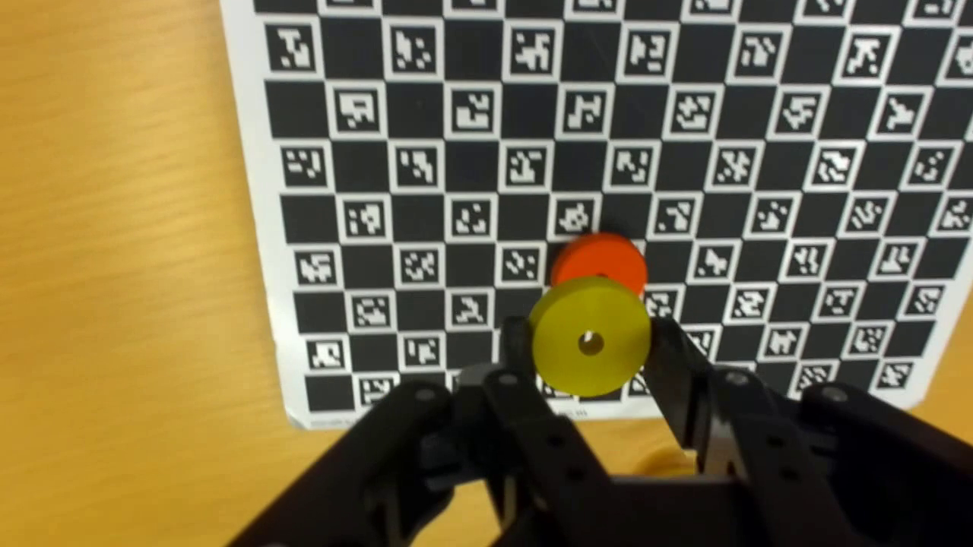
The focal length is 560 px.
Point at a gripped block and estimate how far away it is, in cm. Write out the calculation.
Location: (591, 376)
Edges: (591, 275), (591, 399)
Span in pixels = 399 - 275 = 124 px
True span: about 3.7 cm
Distance from the camera = focal length * true span / span in pixels = 560 * 3.7 / 124 = 16.7 cm
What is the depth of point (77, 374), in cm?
23.7
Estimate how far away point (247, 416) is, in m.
0.251
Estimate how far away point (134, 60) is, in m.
0.196
